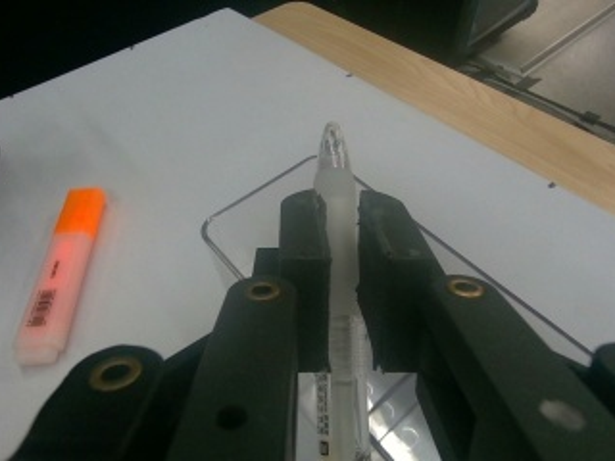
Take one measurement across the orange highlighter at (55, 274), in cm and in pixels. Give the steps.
Actual span ≈ 2.4 cm
Opposite edges: (40, 270), (81, 282)
Apparent span = √((81 - 40)² + (282 - 270)²) = 43 px
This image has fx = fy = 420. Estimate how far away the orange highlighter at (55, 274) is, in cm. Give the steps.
Distance from the camera = focal length × actual span / apparent span = 420 × 2.4 / 43 = 23.4 cm
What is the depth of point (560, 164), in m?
0.336
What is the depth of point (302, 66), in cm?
40.2
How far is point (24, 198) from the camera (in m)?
0.308
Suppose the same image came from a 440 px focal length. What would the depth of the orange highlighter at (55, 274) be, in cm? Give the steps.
Distance from the camera = focal length × actual span / apparent span = 440 × 2.4 / 43 = 24.6 cm
